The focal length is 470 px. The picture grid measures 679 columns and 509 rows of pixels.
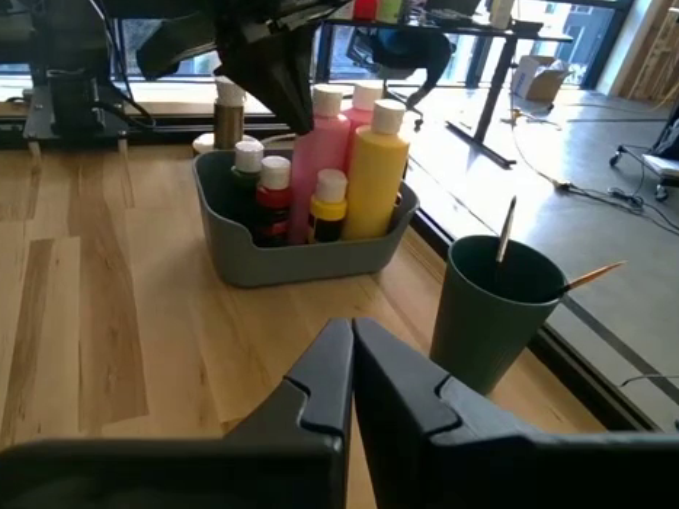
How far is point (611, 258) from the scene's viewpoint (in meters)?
2.306

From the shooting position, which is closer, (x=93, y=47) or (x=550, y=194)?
(x=93, y=47)

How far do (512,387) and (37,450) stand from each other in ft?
1.312

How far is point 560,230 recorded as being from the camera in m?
2.469

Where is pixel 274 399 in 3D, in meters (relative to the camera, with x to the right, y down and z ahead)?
(-0.009, 0.021, 0.067)

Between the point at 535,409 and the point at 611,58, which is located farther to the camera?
the point at 611,58

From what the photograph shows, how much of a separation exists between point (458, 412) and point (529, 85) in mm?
4365

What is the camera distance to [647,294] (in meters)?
2.084

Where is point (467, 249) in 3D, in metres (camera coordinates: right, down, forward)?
(0.095, -0.004, 0.358)

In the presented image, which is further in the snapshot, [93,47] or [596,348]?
[596,348]

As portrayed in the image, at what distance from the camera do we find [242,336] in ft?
1.259

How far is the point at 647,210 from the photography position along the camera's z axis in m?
2.842

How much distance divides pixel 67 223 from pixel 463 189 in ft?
8.068

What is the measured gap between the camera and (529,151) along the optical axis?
3.367m

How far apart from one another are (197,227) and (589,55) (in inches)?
213.35

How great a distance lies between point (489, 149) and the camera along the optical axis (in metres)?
3.220

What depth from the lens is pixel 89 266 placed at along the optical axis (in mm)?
423

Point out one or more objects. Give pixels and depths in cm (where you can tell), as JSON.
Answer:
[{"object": "grey bin", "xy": [297, 243]}, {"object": "tall yellow squeeze bottle", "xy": [377, 172], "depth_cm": 42.1}, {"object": "tall pink squeeze bottle", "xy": [322, 165], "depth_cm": 43.6}]
